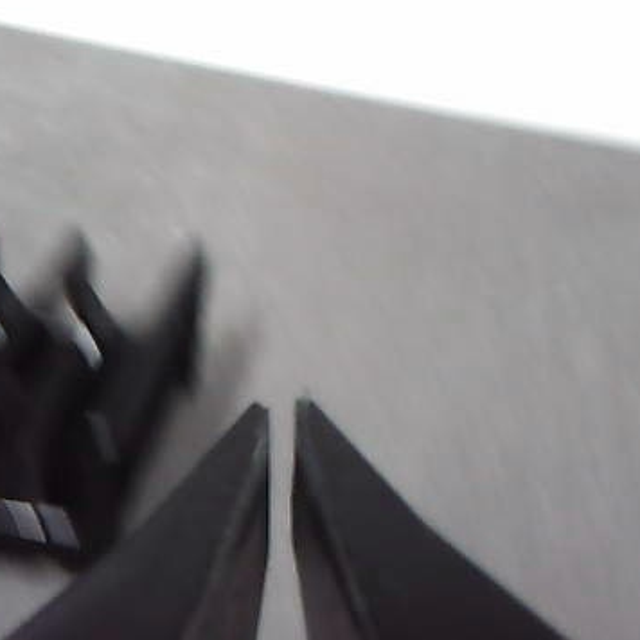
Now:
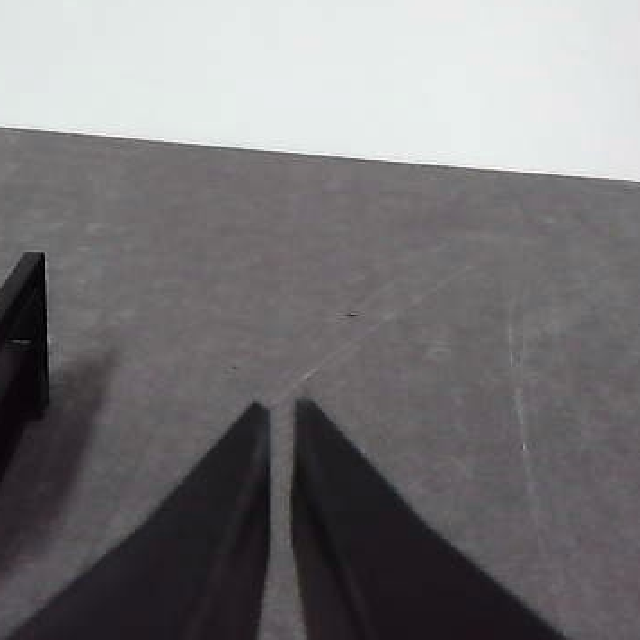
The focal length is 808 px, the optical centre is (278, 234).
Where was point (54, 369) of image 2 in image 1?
[199, 331]
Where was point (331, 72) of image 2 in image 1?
[498, 26]
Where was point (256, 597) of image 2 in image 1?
on the gripper
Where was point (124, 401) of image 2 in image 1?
[263, 374]
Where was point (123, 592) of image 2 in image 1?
on the gripper
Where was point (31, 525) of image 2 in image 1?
hidden
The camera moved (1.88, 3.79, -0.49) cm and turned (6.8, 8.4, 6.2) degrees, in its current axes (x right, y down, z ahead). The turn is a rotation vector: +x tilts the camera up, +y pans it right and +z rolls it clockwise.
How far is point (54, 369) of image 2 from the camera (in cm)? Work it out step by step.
Same point in image 1: (199, 331)
Lens distortion: small
With the camera's turn undone = (199, 331) rotated by (-6.8, -8.4, -6.2) degrees = (91, 449)
Shift in y = 449 − 369 = 80 px
Pixels from centre = 449 − 234 = 215 px
Depth = (focal length × move down − pixels from centre × move ahead) ÷ shift = (808 × 3.79 − 215 × (-0.49)) ÷ 80 = (3062.32 − (-105.35)) ÷ 80 = 3167.67 ÷ 80 = 39.6 cm
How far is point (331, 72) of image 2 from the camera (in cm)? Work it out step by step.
Same point in image 1: (498, 26)
Lens distortion: small
With the camera's turn undone = (498, 26) rotated by (-6.8, -8.4, -6.2) degrees = (354, 115)
Shift in y = 115 − 72 = 43 px
Pixels from centre = 115 − 234 = -119 px
Depth = (focal length × move down − pixels from centre × move ahead) ÷ shift = (808 × 3.79 − (-119) × (-0.49)) ÷ 43 = (3062.32 − 58.31) ÷ 43 = 3004.01 ÷ 43 = 69.9 cm
